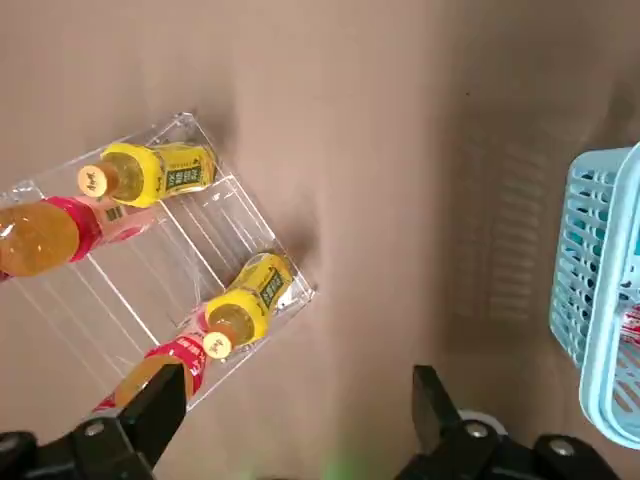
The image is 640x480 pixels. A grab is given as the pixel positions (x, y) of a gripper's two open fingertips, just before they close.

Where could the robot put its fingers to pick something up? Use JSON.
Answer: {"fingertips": [[205, 300], [232, 363]]}

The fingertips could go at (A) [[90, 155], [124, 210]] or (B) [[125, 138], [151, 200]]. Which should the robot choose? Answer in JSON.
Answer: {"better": "A", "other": "slips"}

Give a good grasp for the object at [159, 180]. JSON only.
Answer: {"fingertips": [[111, 136], [126, 218]]}

